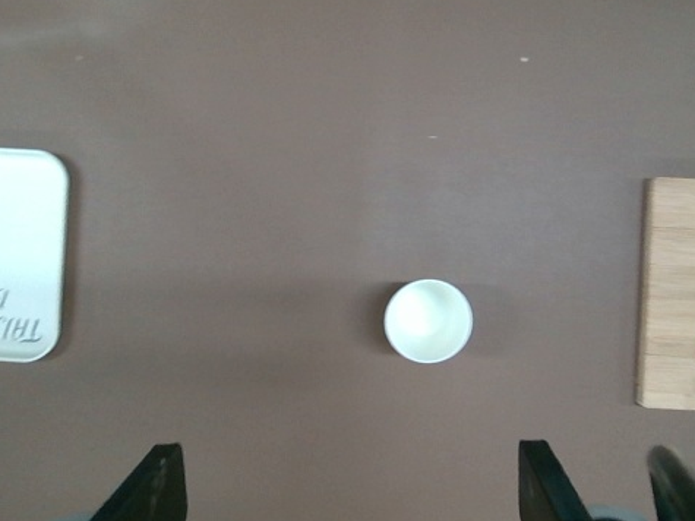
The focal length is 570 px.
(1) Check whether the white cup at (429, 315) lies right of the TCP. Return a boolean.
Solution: true
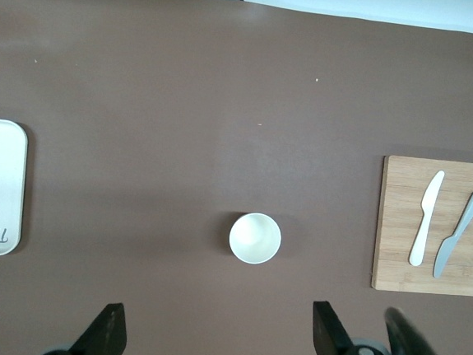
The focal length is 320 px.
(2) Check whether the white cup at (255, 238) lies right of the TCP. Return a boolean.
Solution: true
